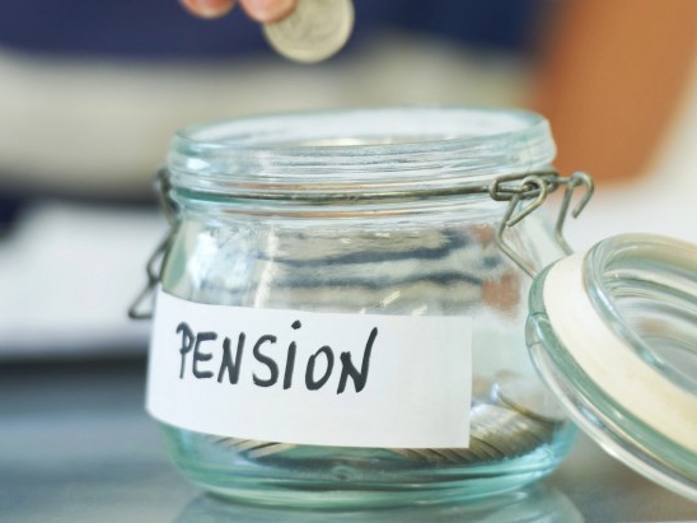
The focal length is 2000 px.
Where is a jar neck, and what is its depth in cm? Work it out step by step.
Position in the image: (358, 154)
Endpoints: (167, 166), (552, 143)
Size in the image = sqrt((552 - 167)**2 + (166 - 143)**2) = 386 px
True size ~ 9.6 cm
Distance from the camera = focal length * true size / size in the image = 2000 * 9.6 / 386 = 49.7 cm
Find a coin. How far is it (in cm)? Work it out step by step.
Position in the image: (313, 26)
Endpoints: (275, 48), (351, 1)
Size in the image = sqrt((351 - 275)**2 + (48 - 1)**2) = 89 px
True size ~ 2.6 cm
Distance from the camera = focal length * true size / size in the image = 2000 * 2.6 / 89 = 58.4 cm
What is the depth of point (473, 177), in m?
0.492
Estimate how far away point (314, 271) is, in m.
0.490
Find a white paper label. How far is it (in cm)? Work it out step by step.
Position in the image: (310, 376)
Endpoints: (150, 363), (468, 388)
Size in the image = sqrt((468 - 150)**2 + (388 - 363)**2) = 319 px
True size ~ 7.6 cm
Distance from the camera = focal length * true size / size in the image = 2000 * 7.6 / 319 = 47.6 cm
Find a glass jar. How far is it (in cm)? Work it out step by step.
Position in the image: (364, 265)
Endpoints: (307, 116), (421, 498)
Size in the image = sqrt((421 - 307)**2 + (498 - 116)**2) = 399 px
True size ~ 9.8 cm
Distance from the camera = focal length * true size / size in the image = 2000 * 9.8 / 399 = 49.1 cm
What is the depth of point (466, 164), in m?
0.490
